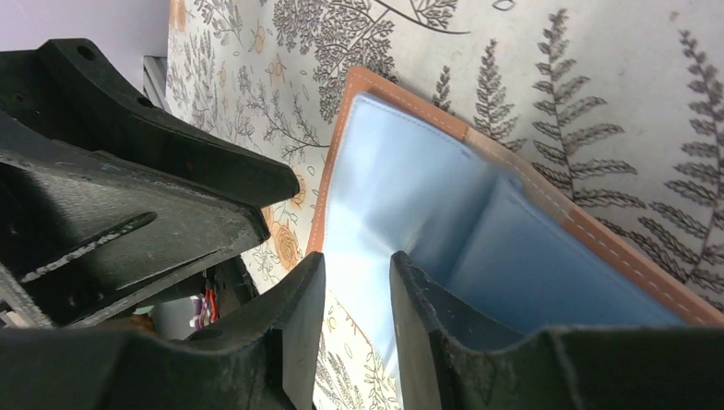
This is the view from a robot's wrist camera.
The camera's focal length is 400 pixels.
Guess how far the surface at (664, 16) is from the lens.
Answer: Roughly 3.3 inches
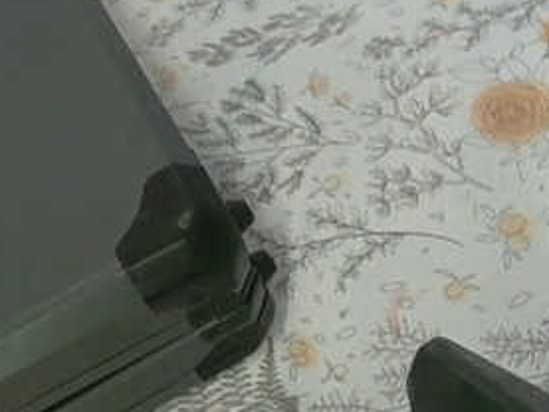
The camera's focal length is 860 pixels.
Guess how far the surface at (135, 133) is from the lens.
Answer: Roughly 15.2 inches
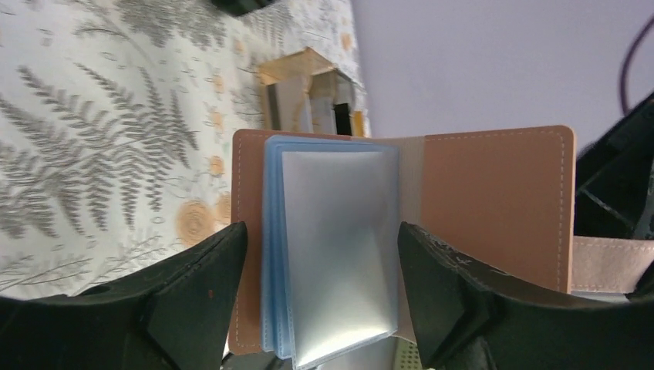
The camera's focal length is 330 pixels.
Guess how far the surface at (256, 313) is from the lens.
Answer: Roughly 5.7 inches
